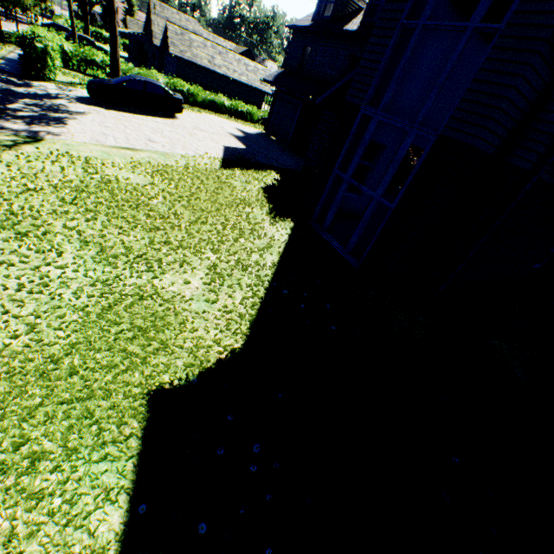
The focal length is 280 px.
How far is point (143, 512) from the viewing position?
2.92 meters

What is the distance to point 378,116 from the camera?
7.02 meters

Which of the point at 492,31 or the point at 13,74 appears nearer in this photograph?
the point at 492,31

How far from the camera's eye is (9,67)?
15.8m

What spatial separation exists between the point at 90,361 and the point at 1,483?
1520 millimetres

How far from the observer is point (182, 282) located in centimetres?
586

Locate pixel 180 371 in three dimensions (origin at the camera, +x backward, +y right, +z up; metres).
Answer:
(-4.34, -1.51, -1.49)

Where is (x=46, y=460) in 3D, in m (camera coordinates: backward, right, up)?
(-3.08, -2.56, -2.04)

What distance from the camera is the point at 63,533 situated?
269 cm

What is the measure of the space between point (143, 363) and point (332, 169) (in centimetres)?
722

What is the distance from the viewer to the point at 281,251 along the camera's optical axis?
7805 millimetres

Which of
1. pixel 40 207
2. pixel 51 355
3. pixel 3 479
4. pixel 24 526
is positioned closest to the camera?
pixel 24 526

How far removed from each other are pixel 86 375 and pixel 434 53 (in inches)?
486

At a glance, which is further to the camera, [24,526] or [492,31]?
[492,31]

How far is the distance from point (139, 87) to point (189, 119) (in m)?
3.07

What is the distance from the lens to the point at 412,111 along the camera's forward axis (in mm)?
9734

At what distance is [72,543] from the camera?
262cm

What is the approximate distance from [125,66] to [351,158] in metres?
25.8

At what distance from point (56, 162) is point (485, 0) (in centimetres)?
1125

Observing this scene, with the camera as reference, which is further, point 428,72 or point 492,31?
point 428,72

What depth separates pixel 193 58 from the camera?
27516 millimetres

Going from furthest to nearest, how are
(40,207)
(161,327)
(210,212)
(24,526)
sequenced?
(210,212) → (40,207) → (161,327) → (24,526)

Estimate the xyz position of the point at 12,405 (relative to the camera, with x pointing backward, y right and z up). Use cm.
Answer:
(-339, -324, -158)
